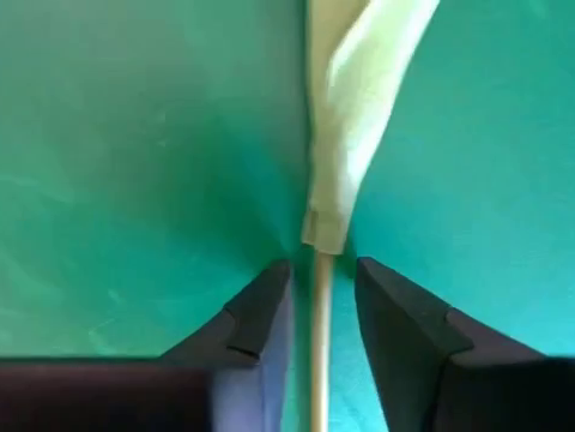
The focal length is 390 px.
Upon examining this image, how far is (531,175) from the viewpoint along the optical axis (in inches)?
4.46

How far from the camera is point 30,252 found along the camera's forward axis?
0.100 metres

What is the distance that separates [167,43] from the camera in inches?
3.87

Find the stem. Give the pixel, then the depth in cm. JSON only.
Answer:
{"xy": [319, 324], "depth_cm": 10.5}

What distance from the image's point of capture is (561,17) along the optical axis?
0.106m

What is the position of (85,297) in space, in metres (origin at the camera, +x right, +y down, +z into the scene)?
(-0.055, 0.022, 0.104)

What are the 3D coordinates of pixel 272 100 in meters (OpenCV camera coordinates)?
(-0.004, -0.031, 0.104)

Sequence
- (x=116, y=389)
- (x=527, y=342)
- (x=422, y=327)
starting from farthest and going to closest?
(x=527, y=342)
(x=422, y=327)
(x=116, y=389)

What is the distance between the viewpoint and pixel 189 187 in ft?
0.340

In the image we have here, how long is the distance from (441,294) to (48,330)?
113 millimetres

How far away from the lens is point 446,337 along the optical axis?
0.065 m

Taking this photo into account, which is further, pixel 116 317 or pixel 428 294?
pixel 116 317

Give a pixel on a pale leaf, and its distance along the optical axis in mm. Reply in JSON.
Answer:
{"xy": [350, 108], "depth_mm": 93}

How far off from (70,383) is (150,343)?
83 mm

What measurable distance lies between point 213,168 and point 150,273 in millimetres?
33

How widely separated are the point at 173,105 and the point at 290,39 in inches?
1.39

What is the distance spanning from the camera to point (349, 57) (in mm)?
90

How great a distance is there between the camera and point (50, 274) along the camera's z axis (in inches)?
4.00

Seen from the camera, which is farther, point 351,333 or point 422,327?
point 351,333
